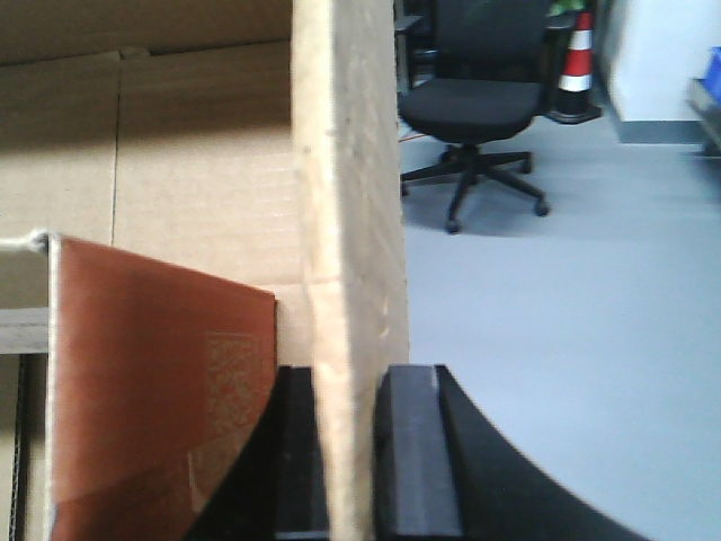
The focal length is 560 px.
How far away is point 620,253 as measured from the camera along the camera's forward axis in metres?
1.669

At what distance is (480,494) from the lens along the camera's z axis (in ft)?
0.227

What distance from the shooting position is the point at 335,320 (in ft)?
0.281

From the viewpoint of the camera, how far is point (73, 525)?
125mm

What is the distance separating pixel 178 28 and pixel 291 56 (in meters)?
0.058

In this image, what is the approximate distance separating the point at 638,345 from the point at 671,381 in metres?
0.119

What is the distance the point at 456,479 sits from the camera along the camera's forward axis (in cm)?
8.0

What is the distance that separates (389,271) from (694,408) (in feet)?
4.630

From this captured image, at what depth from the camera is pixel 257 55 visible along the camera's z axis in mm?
301

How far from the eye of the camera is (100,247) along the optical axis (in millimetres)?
147

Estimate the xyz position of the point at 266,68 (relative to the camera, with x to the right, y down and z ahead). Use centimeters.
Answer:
(-4.9, -9.7, 29.9)

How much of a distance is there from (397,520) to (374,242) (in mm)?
59

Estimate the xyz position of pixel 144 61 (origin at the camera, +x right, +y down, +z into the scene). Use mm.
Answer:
(-122, -108, 322)

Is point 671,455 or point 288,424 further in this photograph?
point 671,455

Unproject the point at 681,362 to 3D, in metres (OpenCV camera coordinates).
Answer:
(0.778, 0.268, 1.381)

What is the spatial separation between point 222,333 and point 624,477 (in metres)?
1.242

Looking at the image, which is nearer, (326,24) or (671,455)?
(326,24)

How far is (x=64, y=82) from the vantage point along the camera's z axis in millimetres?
327

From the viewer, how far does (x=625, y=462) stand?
4.021 feet

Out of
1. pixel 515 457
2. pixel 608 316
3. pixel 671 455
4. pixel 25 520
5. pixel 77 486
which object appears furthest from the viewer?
pixel 608 316

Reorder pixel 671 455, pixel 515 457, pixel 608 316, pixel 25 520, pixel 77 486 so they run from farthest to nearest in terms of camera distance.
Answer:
pixel 608 316 > pixel 671 455 > pixel 25 520 > pixel 77 486 > pixel 515 457

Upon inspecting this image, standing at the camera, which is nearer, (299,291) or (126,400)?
(126,400)
